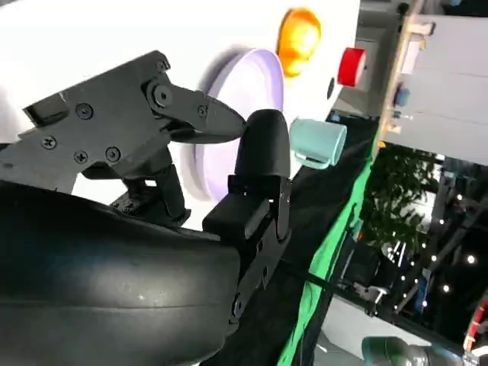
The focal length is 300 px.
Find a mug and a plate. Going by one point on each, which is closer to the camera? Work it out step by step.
Mug: at (318, 144), depth: about 55.9 cm
Plate: at (248, 88), depth: about 38.4 cm
Comparison: 38.4 < 55.9
Closer: plate
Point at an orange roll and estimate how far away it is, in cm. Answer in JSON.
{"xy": [299, 38], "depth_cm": 41.8}
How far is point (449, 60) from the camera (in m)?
1.860
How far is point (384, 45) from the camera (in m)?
1.862
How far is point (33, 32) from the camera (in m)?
0.162
